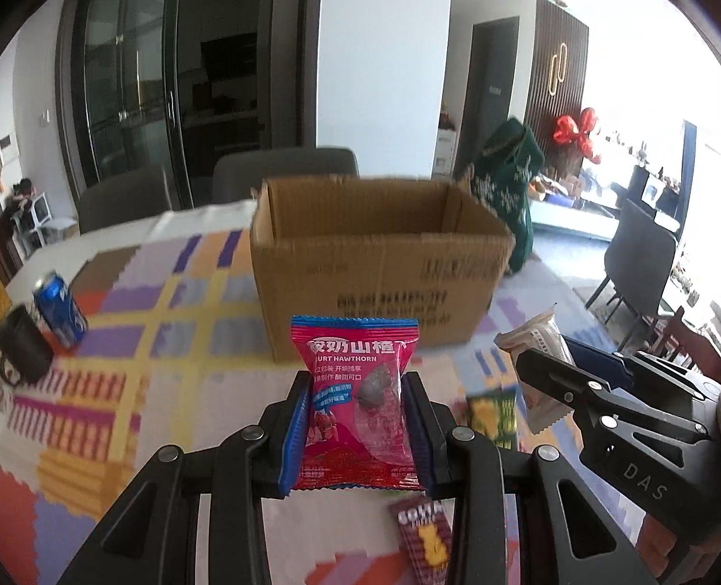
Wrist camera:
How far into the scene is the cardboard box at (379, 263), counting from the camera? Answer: About 22.6 centimetres.
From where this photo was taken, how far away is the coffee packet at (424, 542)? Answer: Roughly 15.8 centimetres.
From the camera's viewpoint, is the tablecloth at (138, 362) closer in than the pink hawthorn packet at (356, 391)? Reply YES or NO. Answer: NO
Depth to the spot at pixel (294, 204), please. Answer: I'd say 32.5 centimetres.
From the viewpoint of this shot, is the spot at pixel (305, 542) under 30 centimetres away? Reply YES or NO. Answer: YES
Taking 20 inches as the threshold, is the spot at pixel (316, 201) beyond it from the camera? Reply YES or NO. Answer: NO
